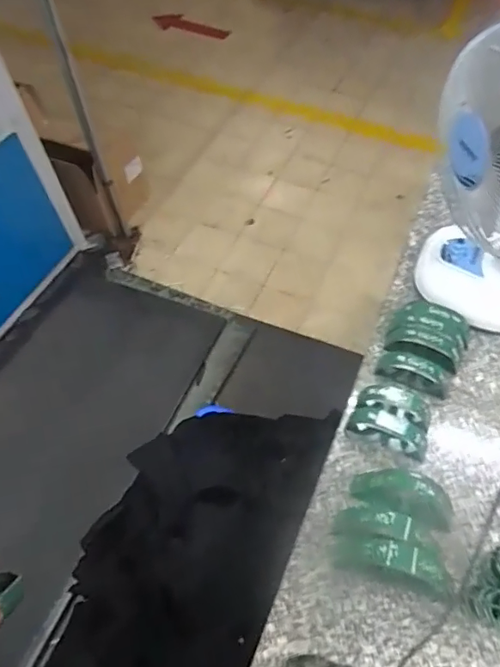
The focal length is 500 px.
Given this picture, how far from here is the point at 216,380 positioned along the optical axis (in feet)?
5.620

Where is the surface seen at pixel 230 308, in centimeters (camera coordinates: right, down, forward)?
(-6.4, -10.2, 192.8)

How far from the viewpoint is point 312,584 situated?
75.0 cm

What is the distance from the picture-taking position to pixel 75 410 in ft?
5.963

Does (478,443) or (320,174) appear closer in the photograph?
(478,443)

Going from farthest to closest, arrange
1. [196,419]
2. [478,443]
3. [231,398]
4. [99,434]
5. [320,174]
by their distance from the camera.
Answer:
[320,174] > [99,434] > [231,398] > [196,419] > [478,443]

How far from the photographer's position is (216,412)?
1.321 meters

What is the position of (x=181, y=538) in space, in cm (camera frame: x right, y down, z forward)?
(-11.1, 35.2, 92.7)

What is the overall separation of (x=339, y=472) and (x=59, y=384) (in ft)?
4.205

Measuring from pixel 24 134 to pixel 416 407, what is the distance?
1585 mm

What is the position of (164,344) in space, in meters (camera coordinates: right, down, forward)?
(-0.296, 0.032, 1.880)

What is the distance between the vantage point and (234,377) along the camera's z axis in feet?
5.626

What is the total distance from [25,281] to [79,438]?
0.609 m

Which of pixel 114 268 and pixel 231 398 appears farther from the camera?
pixel 114 268

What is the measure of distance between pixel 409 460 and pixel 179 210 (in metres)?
1.731

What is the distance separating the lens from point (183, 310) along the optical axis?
1895 millimetres

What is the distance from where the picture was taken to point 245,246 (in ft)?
7.296

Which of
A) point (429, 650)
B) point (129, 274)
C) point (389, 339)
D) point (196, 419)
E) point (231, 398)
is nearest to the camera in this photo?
point (429, 650)

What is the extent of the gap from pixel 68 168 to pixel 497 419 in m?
1.761

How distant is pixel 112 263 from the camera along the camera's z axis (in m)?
2.136

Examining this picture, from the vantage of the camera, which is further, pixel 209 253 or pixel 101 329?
pixel 209 253

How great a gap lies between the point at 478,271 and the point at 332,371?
74.0cm

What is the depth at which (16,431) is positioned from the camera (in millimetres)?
1775
